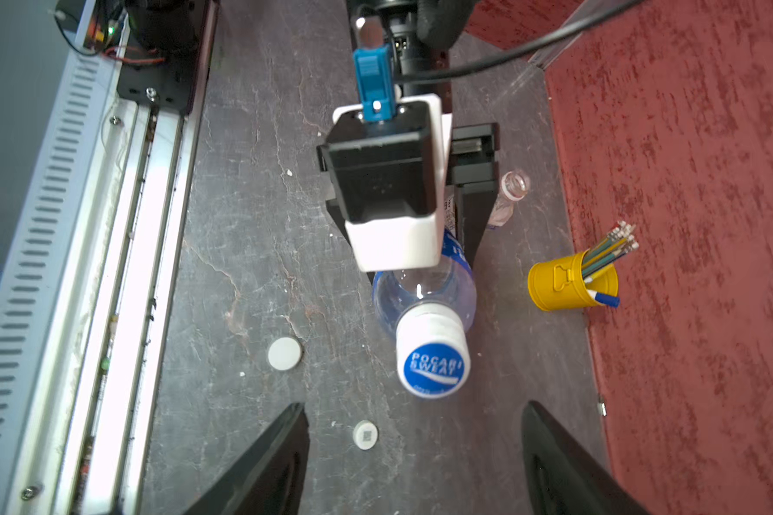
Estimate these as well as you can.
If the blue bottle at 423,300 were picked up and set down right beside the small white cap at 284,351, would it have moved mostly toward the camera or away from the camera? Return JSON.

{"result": "away from the camera"}

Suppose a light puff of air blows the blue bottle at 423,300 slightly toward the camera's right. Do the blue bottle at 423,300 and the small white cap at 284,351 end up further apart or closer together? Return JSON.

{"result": "further apart"}

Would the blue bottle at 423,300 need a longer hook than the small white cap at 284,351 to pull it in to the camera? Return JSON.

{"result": "no"}

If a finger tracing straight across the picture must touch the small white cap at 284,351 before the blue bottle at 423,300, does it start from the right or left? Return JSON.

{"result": "left"}

